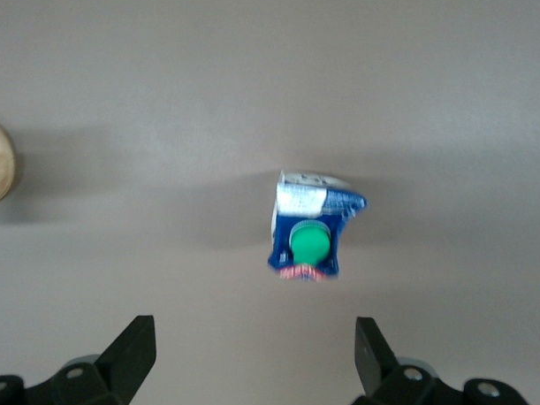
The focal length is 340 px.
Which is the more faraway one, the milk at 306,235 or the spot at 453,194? The spot at 453,194.
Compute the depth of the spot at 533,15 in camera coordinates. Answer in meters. Estimated at 0.405 meters.
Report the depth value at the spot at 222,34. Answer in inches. Maybe 16.6 inches.
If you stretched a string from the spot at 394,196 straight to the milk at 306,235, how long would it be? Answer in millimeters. I'd say 229 millimeters.
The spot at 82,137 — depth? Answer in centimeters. The spot at 82,137 sits about 44.9 centimeters away.
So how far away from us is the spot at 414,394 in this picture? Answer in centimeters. The depth is 9.3 centimeters.
